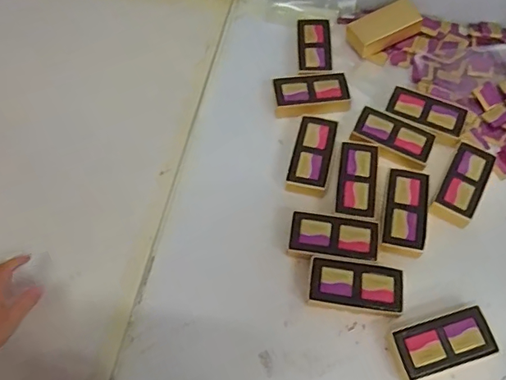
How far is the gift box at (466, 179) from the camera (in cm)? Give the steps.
Opposite edges: (480, 149), (447, 221)
Actual span ≈ 11.0 cm
Span in the image = √((480 − 447)² + (221 − 149)²) = 79 px
Focal length ≈ 470 px
Distance = focal length × actual span / span in the image = 470 × 11.0 / 79 = 65.4 cm
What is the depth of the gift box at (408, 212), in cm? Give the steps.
Opposite edges: (409, 170), (400, 250)
Actual span ≈ 10.7 cm
Span in the image = √((409 − 400)² + (250 − 170)²) = 81 px
Distance = focal length × actual span / span in the image = 470 × 10.7 / 81 = 62.1 cm
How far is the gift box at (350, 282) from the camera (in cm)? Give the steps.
Opposite edges: (309, 279), (403, 292)
Actual span ≈ 11.7 cm
Span in the image = √((403 − 309)² + (292 − 279)²) = 95 px
Distance = focal length × actual span / span in the image = 470 × 11.7 / 95 = 57.9 cm
